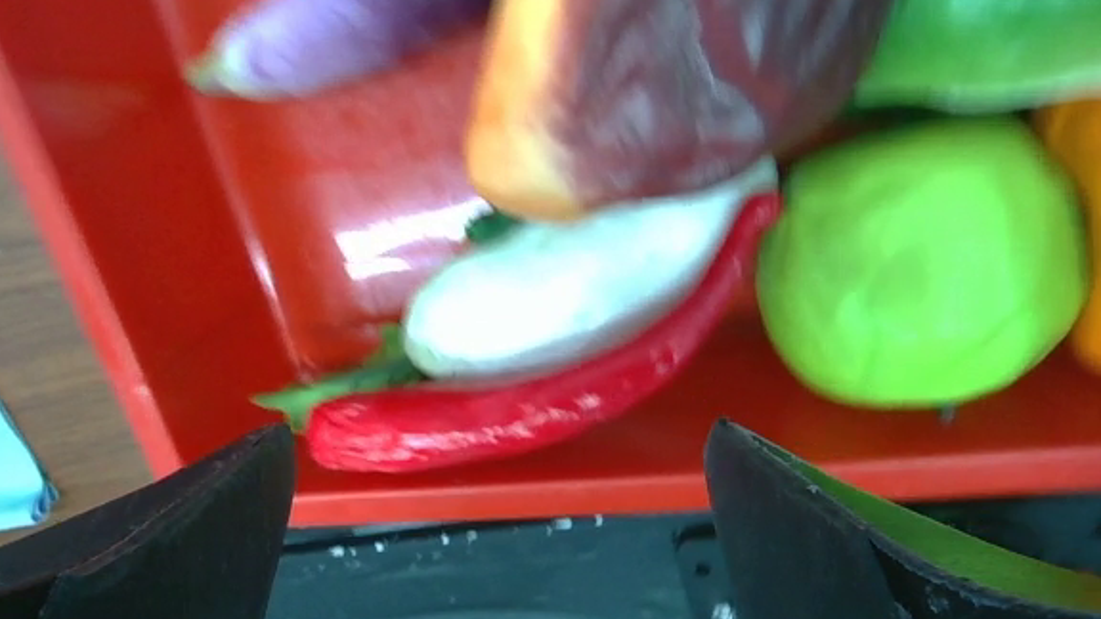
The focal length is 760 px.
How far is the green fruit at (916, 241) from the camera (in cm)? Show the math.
Physical size ≈ 6.8 cm
Endpoints: (894, 132), (950, 402)
Apparent size = √((950 - 894)² + (402 - 132)²) = 276 px
Depth = focal length × physical size / apparent size = 760 × 6.8 / 276 = 18.7 cm
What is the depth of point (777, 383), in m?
0.233
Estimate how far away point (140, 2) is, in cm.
25.1
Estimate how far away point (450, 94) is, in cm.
25.3
